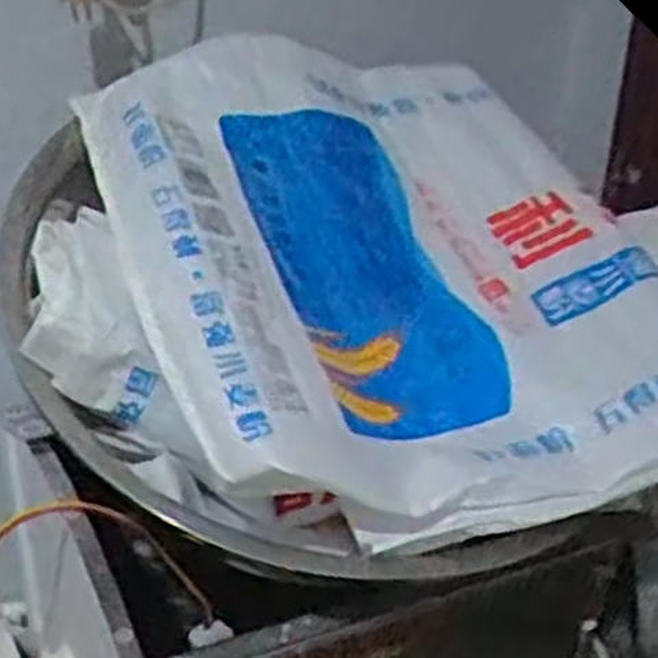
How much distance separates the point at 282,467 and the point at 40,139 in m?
0.537

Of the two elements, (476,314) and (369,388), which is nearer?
(369,388)

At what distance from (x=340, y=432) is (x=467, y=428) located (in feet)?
0.377

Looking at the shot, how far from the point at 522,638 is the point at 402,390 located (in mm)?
404

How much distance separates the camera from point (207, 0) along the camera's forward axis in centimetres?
120.2

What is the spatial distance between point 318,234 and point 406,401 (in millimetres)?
175

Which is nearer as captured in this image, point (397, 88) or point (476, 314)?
point (476, 314)

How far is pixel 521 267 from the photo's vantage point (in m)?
0.944

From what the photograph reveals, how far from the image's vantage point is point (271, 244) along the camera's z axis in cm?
90.1

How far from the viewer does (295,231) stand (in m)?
0.923

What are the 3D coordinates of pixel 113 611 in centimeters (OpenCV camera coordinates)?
(-17.2, 22.5, 83.8)

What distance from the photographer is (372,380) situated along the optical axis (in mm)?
850

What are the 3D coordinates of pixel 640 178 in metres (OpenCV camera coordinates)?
(0.332, -0.159, 1.175)

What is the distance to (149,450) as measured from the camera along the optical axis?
834 millimetres

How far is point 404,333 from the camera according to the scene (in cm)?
88.5

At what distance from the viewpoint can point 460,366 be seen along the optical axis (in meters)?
0.889

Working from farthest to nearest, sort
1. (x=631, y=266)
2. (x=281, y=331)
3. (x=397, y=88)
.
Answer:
(x=397, y=88) → (x=631, y=266) → (x=281, y=331)

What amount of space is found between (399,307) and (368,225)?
0.095 meters

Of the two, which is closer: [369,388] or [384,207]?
[369,388]

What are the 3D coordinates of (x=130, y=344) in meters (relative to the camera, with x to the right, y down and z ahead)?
(-0.146, 0.012, 0.785)

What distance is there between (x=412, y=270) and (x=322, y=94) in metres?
0.231

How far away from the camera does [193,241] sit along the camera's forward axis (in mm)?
836

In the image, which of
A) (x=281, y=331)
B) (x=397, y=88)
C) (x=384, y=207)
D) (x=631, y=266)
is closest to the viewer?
(x=281, y=331)
